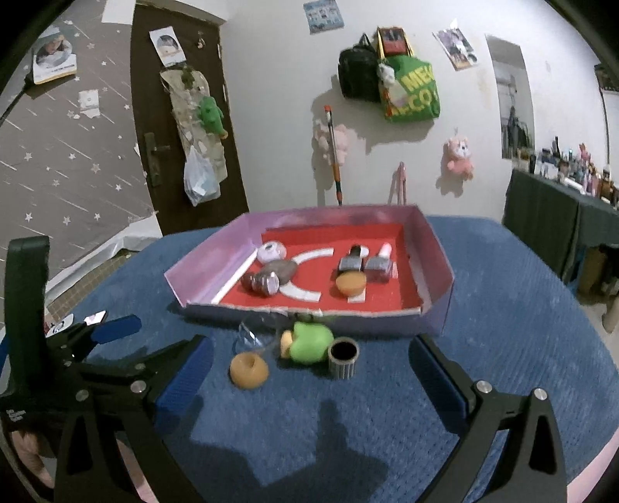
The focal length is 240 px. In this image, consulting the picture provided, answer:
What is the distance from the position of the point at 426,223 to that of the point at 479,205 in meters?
1.350

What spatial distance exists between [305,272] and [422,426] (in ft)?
0.852

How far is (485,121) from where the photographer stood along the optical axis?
35.96 inches

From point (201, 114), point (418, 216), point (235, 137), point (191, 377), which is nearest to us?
point (191, 377)

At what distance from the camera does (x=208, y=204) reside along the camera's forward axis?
1.231 meters

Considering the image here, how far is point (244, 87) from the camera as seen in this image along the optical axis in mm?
1179

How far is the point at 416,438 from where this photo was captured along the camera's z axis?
0.127 meters

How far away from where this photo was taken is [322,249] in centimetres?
40.2

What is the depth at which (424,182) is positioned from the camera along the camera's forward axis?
1254 mm

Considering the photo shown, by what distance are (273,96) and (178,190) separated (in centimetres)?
83.2

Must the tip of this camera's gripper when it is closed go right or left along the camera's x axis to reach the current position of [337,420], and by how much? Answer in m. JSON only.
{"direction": "right", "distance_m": 0.020}

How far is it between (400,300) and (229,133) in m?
1.570

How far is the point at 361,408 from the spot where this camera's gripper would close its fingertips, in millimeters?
89

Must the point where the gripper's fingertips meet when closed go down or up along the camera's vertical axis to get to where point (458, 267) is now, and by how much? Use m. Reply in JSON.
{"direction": "up", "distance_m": 0.039}

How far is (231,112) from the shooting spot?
1298mm

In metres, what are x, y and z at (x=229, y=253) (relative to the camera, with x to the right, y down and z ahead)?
(-0.140, -0.027, 0.399)

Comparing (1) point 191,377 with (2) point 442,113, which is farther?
(2) point 442,113

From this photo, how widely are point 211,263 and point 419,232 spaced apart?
323mm

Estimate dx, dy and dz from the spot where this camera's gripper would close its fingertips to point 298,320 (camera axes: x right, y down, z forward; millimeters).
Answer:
(-12, 13, 95)

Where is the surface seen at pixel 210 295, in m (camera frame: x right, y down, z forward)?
(-0.148, 0.039, 0.330)

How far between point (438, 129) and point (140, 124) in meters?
1.542

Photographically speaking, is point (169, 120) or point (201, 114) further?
point (201, 114)

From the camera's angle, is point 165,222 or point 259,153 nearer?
point 165,222

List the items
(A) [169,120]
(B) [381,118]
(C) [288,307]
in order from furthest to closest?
(B) [381,118] > (A) [169,120] > (C) [288,307]

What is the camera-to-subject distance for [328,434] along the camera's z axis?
146 mm

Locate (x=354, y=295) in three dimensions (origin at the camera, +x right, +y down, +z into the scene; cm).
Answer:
(5.3, 3.1, 27.6)

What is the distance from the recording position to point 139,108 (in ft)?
2.139
